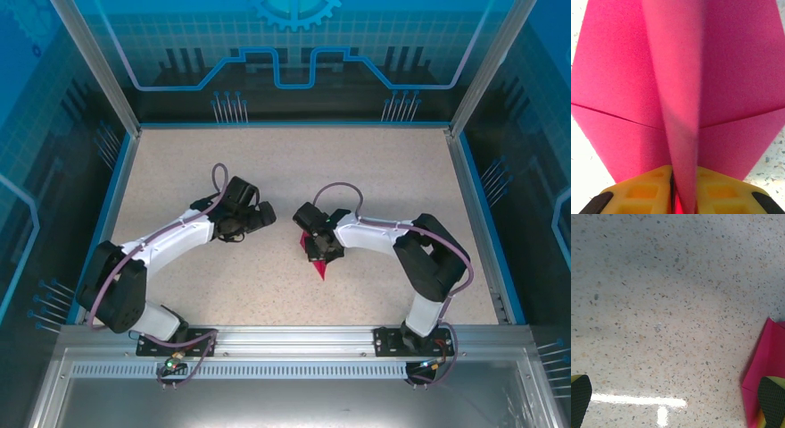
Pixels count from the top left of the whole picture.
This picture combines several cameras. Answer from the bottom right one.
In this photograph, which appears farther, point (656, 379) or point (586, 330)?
point (656, 379)

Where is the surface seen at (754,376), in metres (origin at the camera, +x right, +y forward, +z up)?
(0.101, 0.231, -0.073)

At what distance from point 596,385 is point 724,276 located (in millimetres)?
175

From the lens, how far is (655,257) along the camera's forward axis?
167 millimetres

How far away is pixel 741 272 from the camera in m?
0.207

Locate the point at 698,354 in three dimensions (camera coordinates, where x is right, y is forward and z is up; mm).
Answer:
(23, 196, -37)

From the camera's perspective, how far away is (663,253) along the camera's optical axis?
16.9 centimetres

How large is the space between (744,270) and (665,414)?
0.615 feet

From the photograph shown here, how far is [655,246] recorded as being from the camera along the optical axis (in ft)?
0.544

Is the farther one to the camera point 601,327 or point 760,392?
point 601,327

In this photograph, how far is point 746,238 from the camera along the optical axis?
0.205m

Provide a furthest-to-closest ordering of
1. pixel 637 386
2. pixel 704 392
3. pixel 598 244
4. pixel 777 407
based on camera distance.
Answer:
pixel 704 392 → pixel 637 386 → pixel 598 244 → pixel 777 407

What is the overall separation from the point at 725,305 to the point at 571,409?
0.173 m

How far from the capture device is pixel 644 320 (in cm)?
16.9

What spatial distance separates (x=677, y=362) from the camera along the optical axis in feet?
0.613

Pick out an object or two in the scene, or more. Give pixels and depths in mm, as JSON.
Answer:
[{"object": "paper plane", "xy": [783, 356], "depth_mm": 223}]

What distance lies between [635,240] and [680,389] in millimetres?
158

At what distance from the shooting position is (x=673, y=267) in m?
0.175
